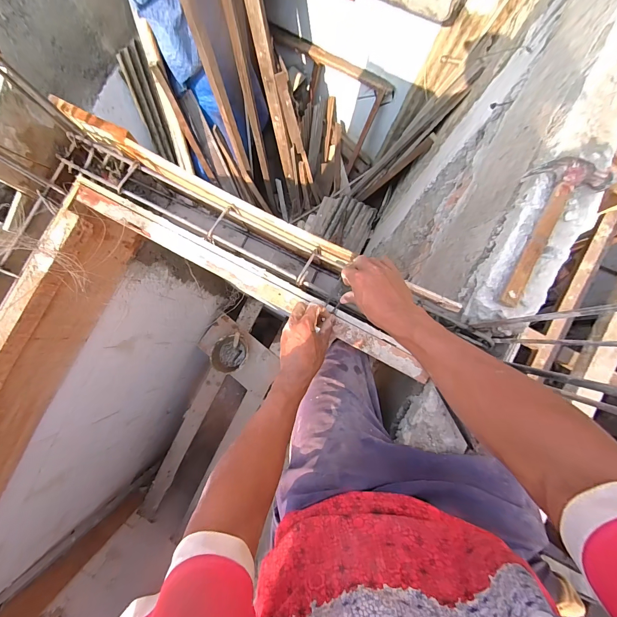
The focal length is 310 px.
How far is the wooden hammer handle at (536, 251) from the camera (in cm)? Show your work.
Endpoints: (566, 184), (505, 306)
Real size ≈ 23.0 cm
Apparent size = sqrt((566 - 505)^2 + (306 - 184)^2) = 136 px
Depth = focal length * real size / apparent size = 310 * 23.0 / 136 = 52.4 cm
